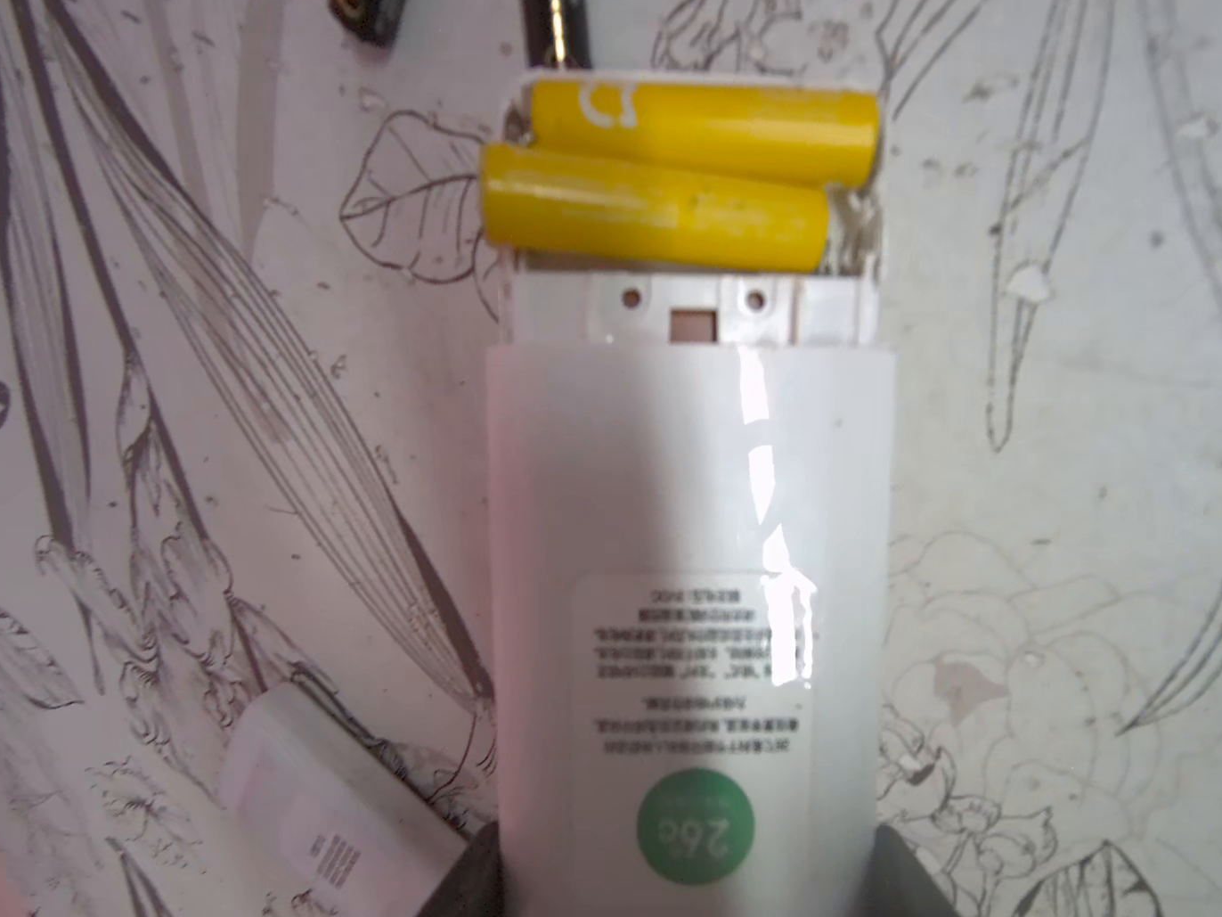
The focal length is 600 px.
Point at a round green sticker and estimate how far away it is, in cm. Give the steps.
Pixel: (697, 815)
Edge pixels: (638, 826), (754, 826)
Size in pixels = 754 − 638 = 116 px
Real size ≈ 1.5 cm
Depth = focal length × real size ÷ size in pixels = 600 × 1.5 ÷ 116 = 7.8 cm
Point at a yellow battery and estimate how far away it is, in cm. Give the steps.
Pixel: (769, 133)
Edge pixels: (530, 117), (878, 142)
Size in pixels = √((878 − 530)² + (142 − 117)²) = 349 px
Real size ≈ 4.4 cm
Depth = focal length × real size ÷ size in pixels = 600 × 4.4 ÷ 349 = 7.6 cm
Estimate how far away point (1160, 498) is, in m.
0.096
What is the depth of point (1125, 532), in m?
0.099
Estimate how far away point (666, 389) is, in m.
0.075
